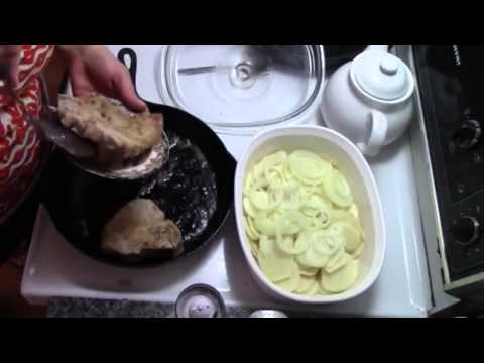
[request] camera to the white ceramic teapot distance pls
Tell me briefly.
[reply] The camera is 100.3cm from the white ceramic teapot.
[request] Report the depth value at the teapot lid at [382, 75]. Tell me briefly.
[reply] Around 101.1cm.
[request] Tell me: the glass pot lid at [241, 82] or the black cast iron skillet, which is nearer the camera? Tell me briefly.
[reply] Closer: the black cast iron skillet
[request] Under 160cm from the camera, the spot at pixel [462, 140]? Yes or no?
[reply] yes
[request] what depth is the metal spatula at
Tell me briefly.
[reply] Approximately 87.6cm.
[request] Along the viewing direction, how far away is the spot at pixel [404, 232]? Tell me briefly.
[reply] I'd estimate 104.7cm.
